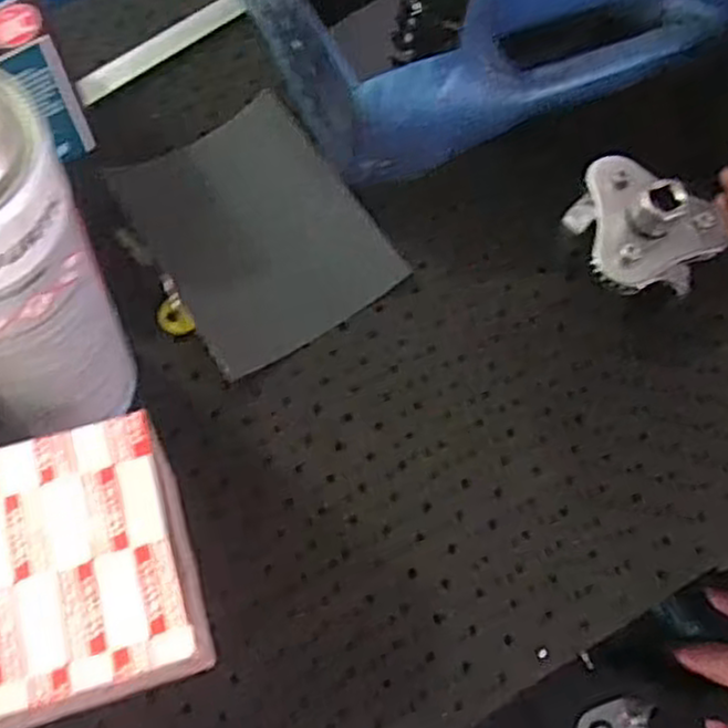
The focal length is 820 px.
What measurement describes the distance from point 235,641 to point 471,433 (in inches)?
5.80

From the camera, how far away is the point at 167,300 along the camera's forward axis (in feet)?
1.32

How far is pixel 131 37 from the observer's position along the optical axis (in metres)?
0.50

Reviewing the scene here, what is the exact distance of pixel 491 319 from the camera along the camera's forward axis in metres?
0.44

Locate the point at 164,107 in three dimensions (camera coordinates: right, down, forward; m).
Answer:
(-0.120, -0.154, 0.476)

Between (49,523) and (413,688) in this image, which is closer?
(49,523)

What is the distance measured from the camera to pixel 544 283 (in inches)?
17.43

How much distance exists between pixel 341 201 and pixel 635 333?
0.17m

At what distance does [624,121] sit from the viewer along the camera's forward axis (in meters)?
0.48

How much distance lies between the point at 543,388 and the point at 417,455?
7.5cm

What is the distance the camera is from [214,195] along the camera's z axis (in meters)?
0.44

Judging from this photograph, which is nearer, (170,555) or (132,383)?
(170,555)

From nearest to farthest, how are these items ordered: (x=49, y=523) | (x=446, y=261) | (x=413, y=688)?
(x=49, y=523) → (x=413, y=688) → (x=446, y=261)

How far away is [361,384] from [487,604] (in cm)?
11.8

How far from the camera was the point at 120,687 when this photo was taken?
27.0cm

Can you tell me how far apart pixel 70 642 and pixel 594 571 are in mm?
237

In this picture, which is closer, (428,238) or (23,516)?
(23,516)

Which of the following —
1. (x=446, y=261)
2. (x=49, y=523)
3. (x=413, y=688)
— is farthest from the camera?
(x=446, y=261)

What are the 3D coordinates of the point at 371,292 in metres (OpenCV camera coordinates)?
(0.003, -0.038, 0.431)

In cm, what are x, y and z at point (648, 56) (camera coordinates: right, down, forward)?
(14.8, -16.1, 42.7)

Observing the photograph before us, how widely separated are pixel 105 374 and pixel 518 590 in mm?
211

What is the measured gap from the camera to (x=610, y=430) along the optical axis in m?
0.42

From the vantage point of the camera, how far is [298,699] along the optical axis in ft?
1.19
